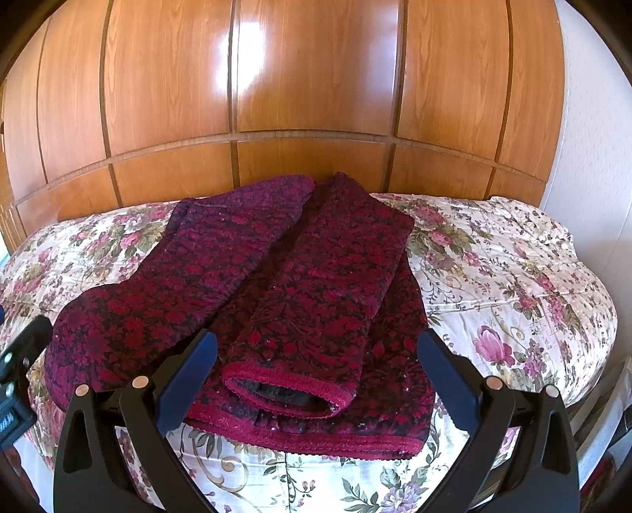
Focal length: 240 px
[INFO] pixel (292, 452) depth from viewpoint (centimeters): 14.3
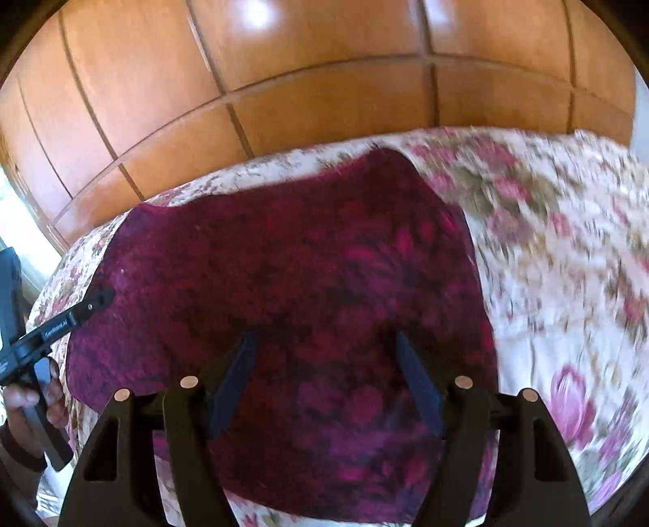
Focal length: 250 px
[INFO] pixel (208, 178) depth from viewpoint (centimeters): 44.1
